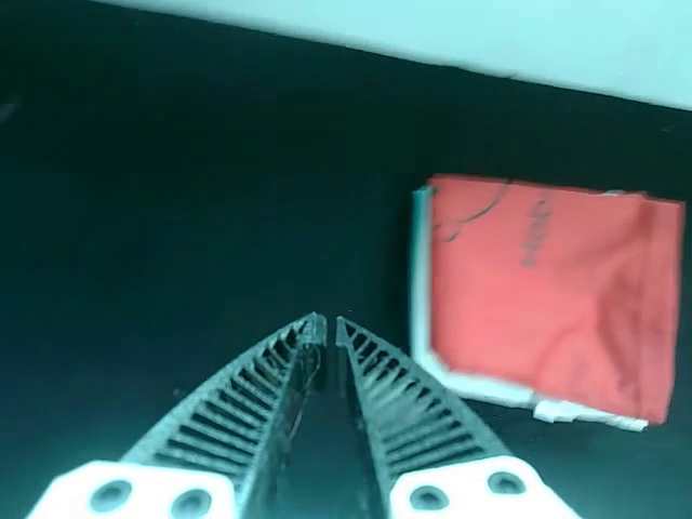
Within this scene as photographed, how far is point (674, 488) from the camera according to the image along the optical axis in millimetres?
337

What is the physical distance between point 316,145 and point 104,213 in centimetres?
17.4

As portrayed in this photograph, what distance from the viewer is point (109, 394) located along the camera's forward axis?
333 millimetres

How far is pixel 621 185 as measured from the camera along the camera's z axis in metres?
0.416

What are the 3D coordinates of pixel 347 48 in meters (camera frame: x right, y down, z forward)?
(0.007, -0.185, 0.446)

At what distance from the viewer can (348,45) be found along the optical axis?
444mm

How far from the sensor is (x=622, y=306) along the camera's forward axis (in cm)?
32.4

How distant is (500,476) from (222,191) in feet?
1.127

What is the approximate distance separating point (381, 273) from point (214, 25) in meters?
0.273

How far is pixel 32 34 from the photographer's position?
1.409 feet

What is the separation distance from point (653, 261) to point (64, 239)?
41.8cm

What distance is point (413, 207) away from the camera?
39.6cm

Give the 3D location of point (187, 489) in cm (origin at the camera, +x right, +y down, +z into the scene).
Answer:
(-2.3, 3.5, 7.3)

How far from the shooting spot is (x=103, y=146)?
396 millimetres

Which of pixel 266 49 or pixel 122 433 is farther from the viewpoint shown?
pixel 266 49
